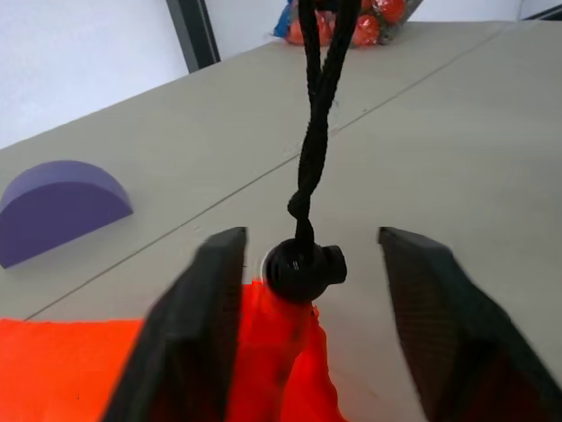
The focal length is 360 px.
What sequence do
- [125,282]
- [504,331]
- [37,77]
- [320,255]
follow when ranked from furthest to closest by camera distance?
[37,77] → [125,282] → [320,255] → [504,331]

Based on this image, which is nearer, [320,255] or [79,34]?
[320,255]

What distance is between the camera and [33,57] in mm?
719

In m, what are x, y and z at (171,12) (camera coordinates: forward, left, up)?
(0.863, 0.269, 0.489)

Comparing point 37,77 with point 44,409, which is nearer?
point 44,409

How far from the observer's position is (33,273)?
254mm

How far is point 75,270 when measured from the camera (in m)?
0.248

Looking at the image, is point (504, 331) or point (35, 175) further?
point (35, 175)

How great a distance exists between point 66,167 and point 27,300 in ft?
0.345

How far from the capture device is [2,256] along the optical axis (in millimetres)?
260

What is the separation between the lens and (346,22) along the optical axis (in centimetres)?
8.1

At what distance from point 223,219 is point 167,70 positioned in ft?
2.607

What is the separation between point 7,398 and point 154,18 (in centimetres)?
91.6

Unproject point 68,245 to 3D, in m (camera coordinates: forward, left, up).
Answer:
(0.274, 0.166, -0.027)

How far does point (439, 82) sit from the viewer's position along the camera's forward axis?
39.7 centimetres

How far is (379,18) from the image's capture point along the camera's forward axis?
0.539 metres

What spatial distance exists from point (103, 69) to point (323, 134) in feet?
2.939

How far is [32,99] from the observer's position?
2.425ft

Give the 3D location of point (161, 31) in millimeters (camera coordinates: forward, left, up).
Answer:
(874, 297, 448)

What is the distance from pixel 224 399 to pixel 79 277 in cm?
20.6

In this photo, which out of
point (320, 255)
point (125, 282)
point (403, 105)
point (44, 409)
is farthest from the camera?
point (403, 105)

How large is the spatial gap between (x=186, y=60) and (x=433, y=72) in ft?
2.318

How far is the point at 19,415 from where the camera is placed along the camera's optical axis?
0.139 meters
